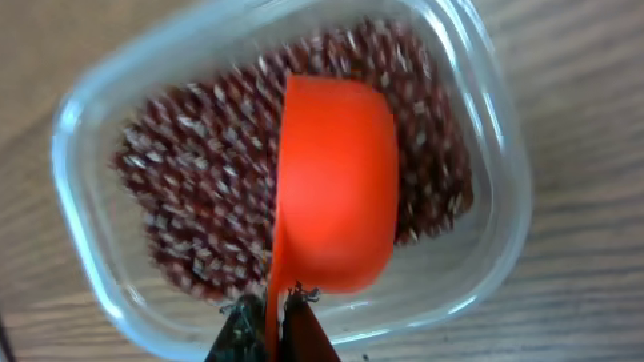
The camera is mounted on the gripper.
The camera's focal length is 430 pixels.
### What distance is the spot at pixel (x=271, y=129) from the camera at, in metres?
0.168 metres

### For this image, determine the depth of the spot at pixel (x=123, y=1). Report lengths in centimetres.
22.2 centimetres

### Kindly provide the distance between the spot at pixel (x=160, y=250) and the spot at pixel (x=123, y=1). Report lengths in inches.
5.5 inches

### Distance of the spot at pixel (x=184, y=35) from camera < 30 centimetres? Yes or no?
Yes

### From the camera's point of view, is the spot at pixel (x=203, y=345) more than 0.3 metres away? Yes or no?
No

